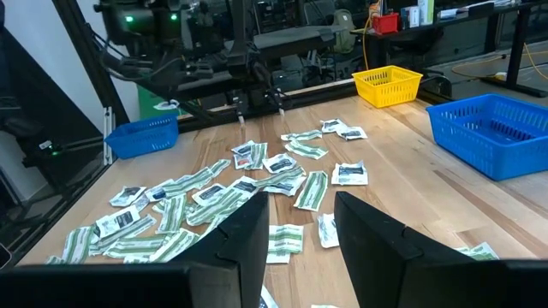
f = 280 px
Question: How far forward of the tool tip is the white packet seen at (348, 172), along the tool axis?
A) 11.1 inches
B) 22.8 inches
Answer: A

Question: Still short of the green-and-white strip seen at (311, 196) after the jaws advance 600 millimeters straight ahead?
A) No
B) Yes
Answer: A

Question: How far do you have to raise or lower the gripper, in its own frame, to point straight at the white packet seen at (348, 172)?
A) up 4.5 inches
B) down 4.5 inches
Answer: B

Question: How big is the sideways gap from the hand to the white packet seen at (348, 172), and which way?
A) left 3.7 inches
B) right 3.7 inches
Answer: B

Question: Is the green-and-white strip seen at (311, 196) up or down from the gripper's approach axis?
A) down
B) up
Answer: A

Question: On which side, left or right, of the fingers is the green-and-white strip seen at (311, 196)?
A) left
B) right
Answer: B

